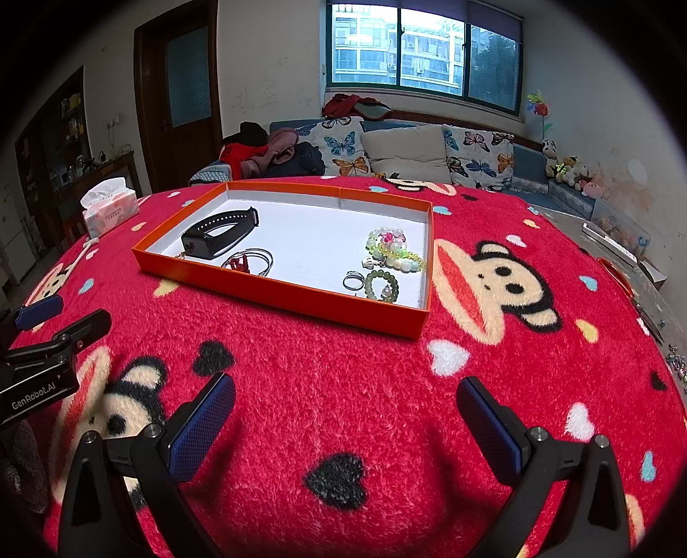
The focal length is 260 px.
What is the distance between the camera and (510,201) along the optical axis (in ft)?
1.367

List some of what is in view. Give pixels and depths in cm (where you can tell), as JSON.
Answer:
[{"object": "silver ring", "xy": [353, 281]}, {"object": "black smart band", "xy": [219, 234]}, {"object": "green bead bracelet", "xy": [380, 286]}, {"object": "pink tissue pack", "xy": [110, 208]}, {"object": "orange tray", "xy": [275, 290], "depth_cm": 18.5}]

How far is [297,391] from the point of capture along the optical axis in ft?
0.499

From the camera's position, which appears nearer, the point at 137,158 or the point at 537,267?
the point at 537,267

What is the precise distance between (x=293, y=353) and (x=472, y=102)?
10.041 ft

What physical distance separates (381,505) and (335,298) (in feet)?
0.422

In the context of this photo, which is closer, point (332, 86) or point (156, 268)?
point (156, 268)

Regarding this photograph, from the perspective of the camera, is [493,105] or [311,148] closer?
[311,148]

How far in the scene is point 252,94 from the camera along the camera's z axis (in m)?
1.472

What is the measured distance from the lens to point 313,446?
12.5 cm

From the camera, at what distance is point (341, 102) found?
5.092 feet

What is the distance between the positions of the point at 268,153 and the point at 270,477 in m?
1.594

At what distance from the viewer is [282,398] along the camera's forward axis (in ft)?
0.483

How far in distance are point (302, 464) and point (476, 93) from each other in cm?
316.9

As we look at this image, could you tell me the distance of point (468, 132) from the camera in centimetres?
145.4

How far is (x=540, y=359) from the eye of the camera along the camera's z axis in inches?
6.31

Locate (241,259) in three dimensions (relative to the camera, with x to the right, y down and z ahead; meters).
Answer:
(-0.102, -0.038, 0.246)

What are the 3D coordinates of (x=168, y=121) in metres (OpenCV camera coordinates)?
(-1.685, -1.678, 1.681)
